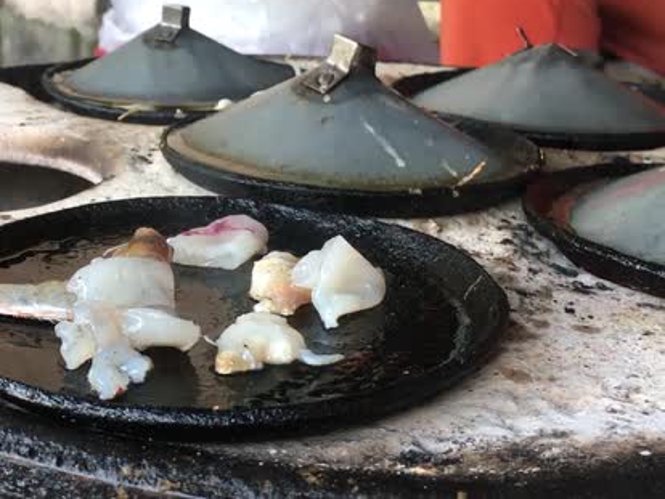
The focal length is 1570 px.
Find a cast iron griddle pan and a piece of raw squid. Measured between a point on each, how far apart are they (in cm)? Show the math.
Cast iron griddle pan: pixel (185, 385), depth ≈ 44.2 cm
Piece of raw squid: pixel (119, 342), depth ≈ 45.3 cm
Gap across the image ≈ 2.2 cm
Depth gap = 45.3 - 44.2 = 1.1 cm
Total distance = √(gap across the image² + depth gap²) = √(2.2² + 1.1²) = 2.5 cm
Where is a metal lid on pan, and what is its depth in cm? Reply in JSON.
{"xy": [346, 135], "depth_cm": 59.0}
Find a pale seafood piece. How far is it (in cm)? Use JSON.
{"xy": [132, 329], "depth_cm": 45.8}
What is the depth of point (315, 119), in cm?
59.8
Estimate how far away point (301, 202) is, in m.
0.565
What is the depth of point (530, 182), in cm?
60.0
